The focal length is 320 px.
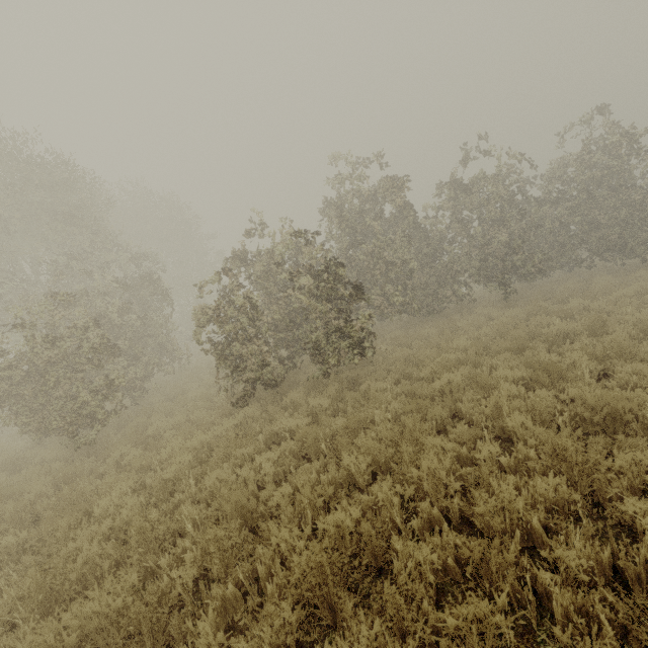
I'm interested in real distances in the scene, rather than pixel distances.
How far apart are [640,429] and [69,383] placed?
40.1 feet

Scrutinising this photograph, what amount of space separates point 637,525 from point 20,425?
1345cm

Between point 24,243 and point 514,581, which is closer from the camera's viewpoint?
point 514,581

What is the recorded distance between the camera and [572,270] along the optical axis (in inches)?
645

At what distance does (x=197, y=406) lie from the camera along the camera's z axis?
33.9 ft

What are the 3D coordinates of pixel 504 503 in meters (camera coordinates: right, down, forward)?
(1.94, 1.93, 3.49)

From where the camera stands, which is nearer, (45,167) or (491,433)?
(491,433)

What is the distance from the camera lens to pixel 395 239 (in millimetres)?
12406

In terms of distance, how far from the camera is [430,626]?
2.76 meters

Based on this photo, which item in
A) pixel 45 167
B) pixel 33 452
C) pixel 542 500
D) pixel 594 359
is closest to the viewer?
pixel 542 500

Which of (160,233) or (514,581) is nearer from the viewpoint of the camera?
(514,581)

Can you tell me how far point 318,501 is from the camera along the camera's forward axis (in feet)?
13.8

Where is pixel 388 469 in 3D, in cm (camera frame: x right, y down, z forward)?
(104, 235, 525)

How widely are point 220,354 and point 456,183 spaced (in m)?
11.7

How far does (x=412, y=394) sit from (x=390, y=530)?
4.16 metres

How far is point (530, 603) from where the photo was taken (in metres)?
2.87

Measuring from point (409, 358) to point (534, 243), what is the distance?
1080cm

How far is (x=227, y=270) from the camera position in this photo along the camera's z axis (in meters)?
9.09

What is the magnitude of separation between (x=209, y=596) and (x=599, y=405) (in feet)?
19.4

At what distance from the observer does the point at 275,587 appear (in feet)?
11.1

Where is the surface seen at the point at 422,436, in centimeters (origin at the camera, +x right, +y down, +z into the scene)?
(155, 177, 508)

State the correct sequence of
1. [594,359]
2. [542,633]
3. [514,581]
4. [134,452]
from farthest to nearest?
[134,452] → [594,359] → [514,581] → [542,633]

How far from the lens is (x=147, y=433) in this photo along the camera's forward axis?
343 inches
